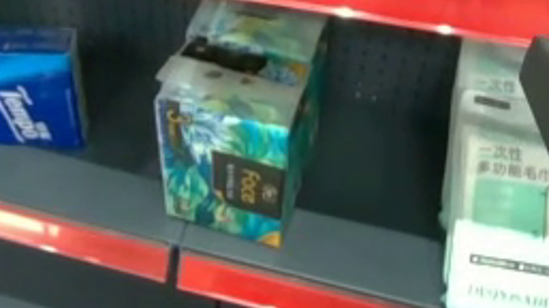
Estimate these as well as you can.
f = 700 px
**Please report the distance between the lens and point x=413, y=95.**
Somewhere near 89.1 cm.

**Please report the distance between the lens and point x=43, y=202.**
Somewhere near 75.0 cm.

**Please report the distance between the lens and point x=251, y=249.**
Somewhere near 73.6 cm.

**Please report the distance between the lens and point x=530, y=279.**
Somewhere near 70.3 cm.

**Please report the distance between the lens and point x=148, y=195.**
Somewhere near 77.0 cm.

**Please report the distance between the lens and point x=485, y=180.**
Somewhere near 72.3 cm.

